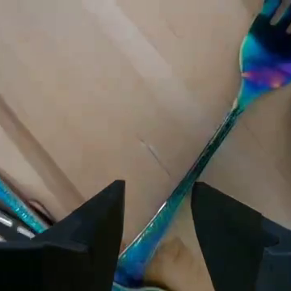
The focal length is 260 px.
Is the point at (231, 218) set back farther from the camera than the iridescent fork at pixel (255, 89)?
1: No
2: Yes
1
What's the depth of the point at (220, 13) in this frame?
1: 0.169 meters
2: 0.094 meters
2
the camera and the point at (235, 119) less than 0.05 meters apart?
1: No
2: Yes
1
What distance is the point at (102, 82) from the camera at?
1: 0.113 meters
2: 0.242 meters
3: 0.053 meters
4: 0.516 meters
1
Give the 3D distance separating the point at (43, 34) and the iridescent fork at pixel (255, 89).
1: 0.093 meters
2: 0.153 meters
1
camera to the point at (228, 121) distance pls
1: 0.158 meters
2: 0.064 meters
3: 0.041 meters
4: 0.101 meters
4
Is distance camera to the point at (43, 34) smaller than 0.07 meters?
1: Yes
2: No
2
